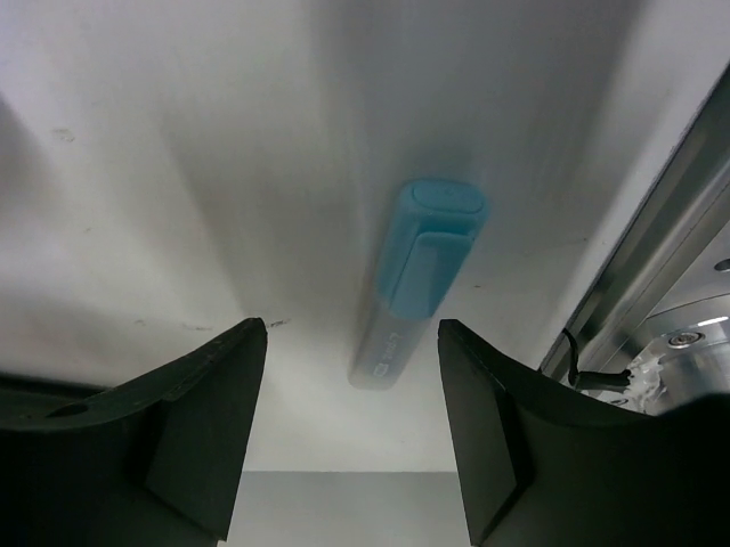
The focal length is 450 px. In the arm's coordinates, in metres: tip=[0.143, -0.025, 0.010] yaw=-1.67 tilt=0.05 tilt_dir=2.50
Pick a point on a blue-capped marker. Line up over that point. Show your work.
Blue-capped marker: pixel (439, 217)
Going straight down, the gripper lands at: (352, 290)
Error right in the image ≈ 0.023 m
Error up in the image ≈ 0.051 m
Image right, in the arm's axes = (cos(yaw), sin(yaw)) = (cos(-1.67), sin(-1.67)) = (-0.099, -0.995)
Image up, in the arm's axes = (-sin(yaw), cos(yaw)) = (0.995, -0.099)
Move = error right × image right + error up × image up = 0.023 × (-0.099, -0.995) + 0.051 × (0.995, -0.099) = (0.048, -0.028) m
Goal = tip + move = (0.143, -0.025) + (0.048, -0.028) = (0.191, -0.053) m
Distance to move = √(0.048² + (-0.028)²) = 0.056 m
Lined up to begin with (within 0.02 m)? 0.056 ≥ 0.02, so no
